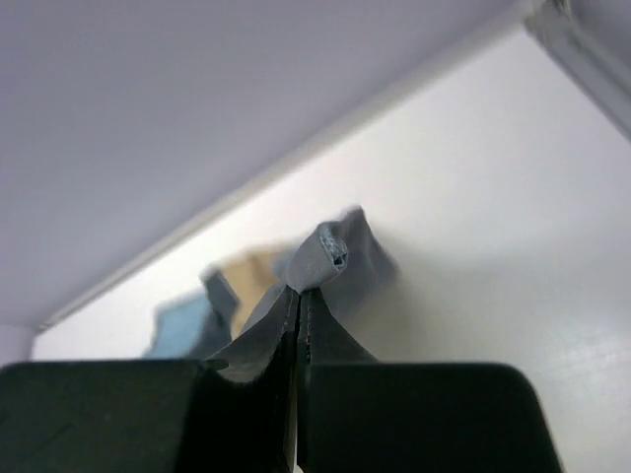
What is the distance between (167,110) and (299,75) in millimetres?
179

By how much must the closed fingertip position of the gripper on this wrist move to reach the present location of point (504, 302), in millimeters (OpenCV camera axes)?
(194, 44, 241)

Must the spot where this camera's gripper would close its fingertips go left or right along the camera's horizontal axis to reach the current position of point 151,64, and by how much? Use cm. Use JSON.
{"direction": "left", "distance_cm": 18.9}

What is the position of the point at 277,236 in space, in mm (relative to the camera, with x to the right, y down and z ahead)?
(-60, -5, 586)

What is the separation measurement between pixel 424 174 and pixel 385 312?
0.600 ft

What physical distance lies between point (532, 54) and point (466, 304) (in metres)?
0.326

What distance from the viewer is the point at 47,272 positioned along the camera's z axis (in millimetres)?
710

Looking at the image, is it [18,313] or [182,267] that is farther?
[18,313]

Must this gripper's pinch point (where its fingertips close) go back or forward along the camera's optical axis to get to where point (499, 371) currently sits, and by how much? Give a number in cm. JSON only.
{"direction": "back", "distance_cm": 11.5}

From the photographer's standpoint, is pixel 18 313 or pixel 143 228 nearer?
pixel 143 228

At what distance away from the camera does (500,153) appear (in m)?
0.453

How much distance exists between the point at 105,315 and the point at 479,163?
72.5 cm

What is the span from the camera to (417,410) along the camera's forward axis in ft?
0.103

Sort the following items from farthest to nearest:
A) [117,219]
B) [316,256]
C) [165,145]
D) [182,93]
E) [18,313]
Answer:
[18,313] > [117,219] > [165,145] > [182,93] > [316,256]

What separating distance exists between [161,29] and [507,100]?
1.351ft

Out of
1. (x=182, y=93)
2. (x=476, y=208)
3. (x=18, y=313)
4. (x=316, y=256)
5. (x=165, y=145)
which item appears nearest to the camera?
(x=316, y=256)

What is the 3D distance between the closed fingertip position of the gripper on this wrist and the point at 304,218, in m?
0.427

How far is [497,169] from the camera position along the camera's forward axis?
44.7cm

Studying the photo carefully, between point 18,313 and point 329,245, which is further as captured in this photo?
point 18,313

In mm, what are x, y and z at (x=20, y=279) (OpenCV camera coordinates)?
(-544, 73, 706)

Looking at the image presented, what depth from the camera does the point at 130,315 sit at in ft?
2.351

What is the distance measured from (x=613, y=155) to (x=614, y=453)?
275mm

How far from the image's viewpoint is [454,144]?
1.610 ft

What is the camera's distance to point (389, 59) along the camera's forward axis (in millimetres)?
526

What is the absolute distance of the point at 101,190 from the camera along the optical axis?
58.4 cm

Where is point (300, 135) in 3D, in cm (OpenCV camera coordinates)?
(-2.6, -15.9, 59.7)

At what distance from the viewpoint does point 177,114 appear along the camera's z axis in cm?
51.4
